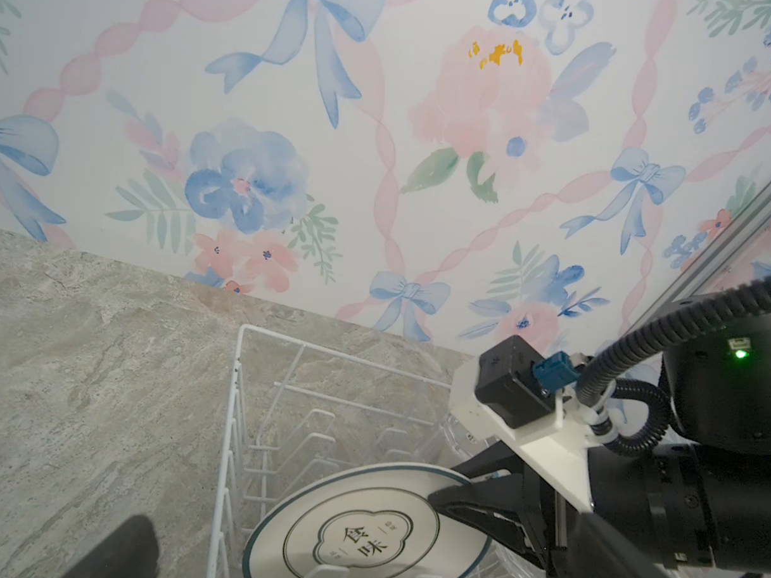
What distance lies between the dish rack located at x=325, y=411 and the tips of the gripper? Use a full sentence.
The separation between the fingertips and the dish rack located at x=325, y=411 measures 435 millimetres.
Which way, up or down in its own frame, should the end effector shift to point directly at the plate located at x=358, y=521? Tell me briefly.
Go down.
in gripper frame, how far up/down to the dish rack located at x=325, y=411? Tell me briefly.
The gripper should go 265 millimetres down.
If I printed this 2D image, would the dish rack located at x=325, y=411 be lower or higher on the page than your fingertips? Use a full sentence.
In the 2D image, the dish rack located at x=325, y=411 appears higher than the fingertips.
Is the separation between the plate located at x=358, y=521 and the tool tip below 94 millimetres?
No
